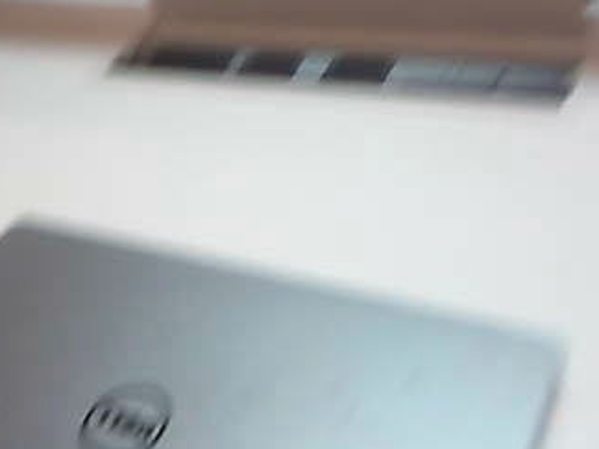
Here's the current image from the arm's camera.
- Along the viewing direction, how far away is the laptop lid @ [328, 433]?
- I'd estimate 34.7 centimetres.
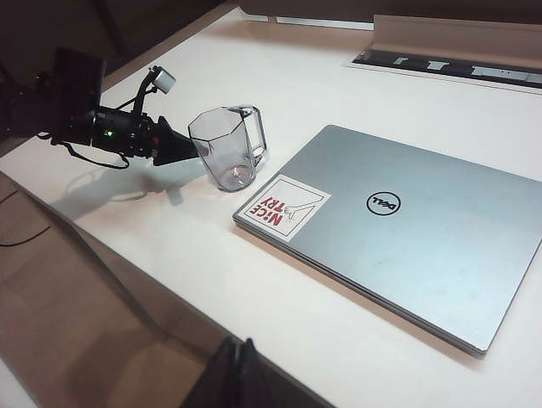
- Along the viewing direction, how far away is the cup @ [227, 151]?
- I'd estimate 54.4 centimetres.
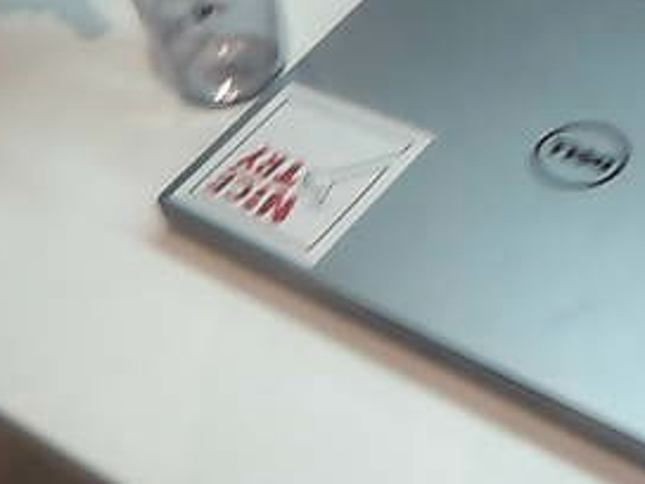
- Along the viewing direction, how far away is the point at [174, 81]?
- I'd estimate 58.7 centimetres.
